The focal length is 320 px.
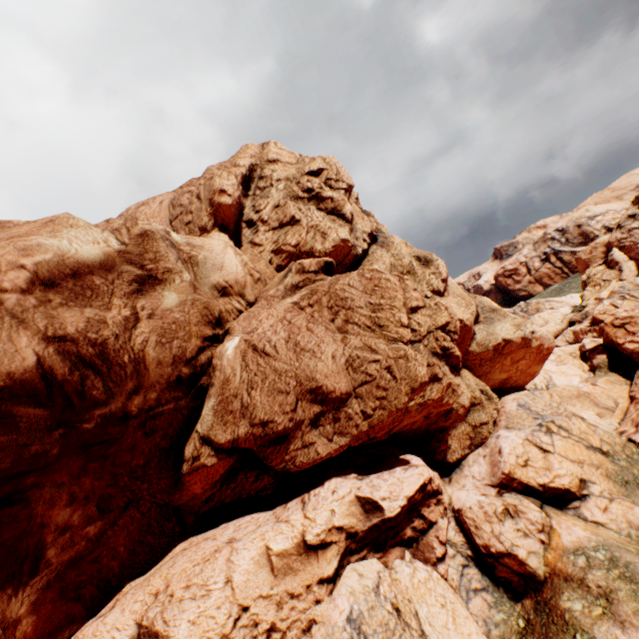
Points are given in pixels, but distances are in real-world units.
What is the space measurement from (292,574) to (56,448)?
29.2ft

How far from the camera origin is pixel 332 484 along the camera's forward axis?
1436cm

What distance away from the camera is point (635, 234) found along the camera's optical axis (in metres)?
34.4

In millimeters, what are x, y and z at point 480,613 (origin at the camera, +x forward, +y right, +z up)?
(14727, 7432, -13553)

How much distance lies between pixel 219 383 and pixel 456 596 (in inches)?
577

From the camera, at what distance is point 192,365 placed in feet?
43.2

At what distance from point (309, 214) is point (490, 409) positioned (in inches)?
665

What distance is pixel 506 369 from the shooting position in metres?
21.5

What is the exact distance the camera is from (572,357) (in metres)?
28.0

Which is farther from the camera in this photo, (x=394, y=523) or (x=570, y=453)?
(x=570, y=453)

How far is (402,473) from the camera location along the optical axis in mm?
15133

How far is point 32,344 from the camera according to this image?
8.40 metres

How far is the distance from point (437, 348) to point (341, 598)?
1156 centimetres

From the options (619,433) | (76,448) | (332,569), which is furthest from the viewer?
(619,433)

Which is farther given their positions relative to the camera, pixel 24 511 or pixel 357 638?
pixel 357 638

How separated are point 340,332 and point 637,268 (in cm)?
3756

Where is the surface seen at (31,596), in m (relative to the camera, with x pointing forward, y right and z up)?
(9.05, -8.16, -7.85)

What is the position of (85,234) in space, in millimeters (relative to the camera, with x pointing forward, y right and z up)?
(10945, -8021, 2924)

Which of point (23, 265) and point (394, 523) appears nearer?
point (23, 265)

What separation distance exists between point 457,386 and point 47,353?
17.6 meters

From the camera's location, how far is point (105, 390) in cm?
1002

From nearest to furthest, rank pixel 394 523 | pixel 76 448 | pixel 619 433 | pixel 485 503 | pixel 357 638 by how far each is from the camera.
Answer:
pixel 76 448
pixel 357 638
pixel 394 523
pixel 485 503
pixel 619 433

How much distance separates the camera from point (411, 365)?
14.1m
